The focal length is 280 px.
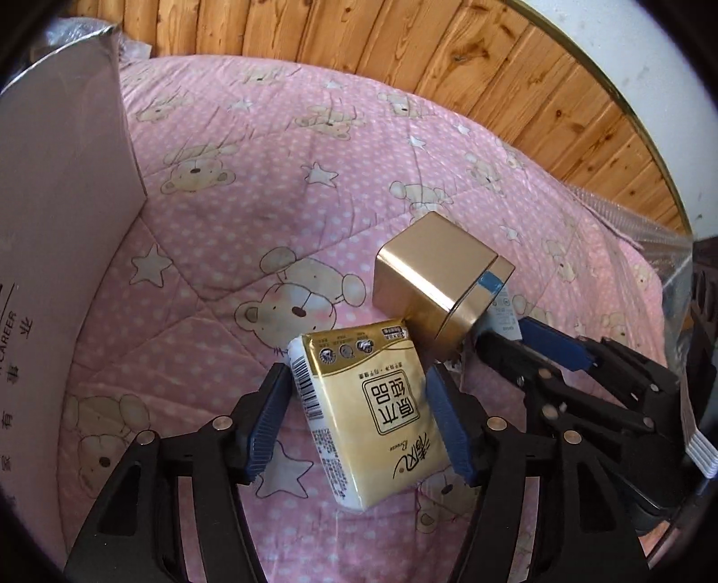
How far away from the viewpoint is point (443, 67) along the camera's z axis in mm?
270

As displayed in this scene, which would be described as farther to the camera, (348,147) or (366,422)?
(348,147)

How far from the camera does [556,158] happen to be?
34.2 centimetres

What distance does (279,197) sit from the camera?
0.537 feet

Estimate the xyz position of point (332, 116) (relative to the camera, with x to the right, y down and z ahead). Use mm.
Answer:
(-22, -175, 227)

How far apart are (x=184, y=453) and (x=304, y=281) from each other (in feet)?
0.336

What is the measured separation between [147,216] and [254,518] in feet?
0.575

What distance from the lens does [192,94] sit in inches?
7.67

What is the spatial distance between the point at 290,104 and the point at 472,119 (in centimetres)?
28.4

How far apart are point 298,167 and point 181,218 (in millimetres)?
89

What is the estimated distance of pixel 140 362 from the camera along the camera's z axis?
100mm

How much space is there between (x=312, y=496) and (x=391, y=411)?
0.183ft

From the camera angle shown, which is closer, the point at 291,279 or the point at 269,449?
the point at 269,449

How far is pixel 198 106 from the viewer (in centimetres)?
18.8

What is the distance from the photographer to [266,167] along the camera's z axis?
0.172m

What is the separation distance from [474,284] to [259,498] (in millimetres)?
131

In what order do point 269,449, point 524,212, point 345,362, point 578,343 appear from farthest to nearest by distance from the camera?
1. point 524,212
2. point 578,343
3. point 345,362
4. point 269,449

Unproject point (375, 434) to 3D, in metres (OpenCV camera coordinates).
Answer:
(0.008, 0.051, 0.094)

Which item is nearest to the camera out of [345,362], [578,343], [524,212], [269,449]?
[269,449]

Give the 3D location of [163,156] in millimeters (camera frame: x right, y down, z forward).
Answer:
(-145, -107, 153)

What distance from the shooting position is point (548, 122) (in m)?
0.292

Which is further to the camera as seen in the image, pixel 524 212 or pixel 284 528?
pixel 524 212

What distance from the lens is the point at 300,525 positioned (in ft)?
0.297
